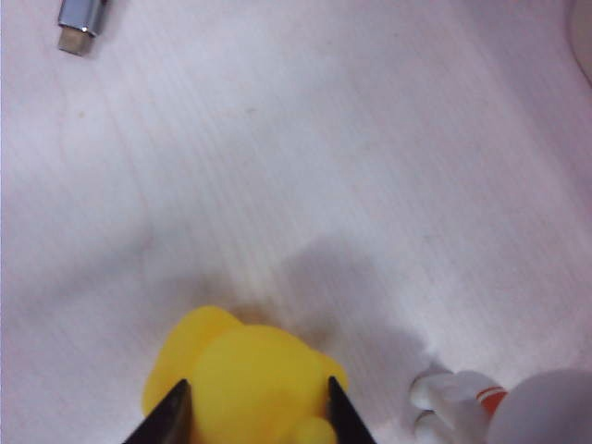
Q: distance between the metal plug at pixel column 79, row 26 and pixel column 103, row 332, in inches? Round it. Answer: 4 in
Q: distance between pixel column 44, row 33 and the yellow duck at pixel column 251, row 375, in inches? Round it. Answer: 5 in
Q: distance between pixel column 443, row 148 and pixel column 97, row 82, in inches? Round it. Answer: 5 in
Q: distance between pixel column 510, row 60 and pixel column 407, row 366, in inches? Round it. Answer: 5 in
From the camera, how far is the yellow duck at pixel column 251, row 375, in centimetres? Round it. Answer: 9 cm
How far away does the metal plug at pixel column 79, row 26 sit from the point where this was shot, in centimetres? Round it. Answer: 13 cm
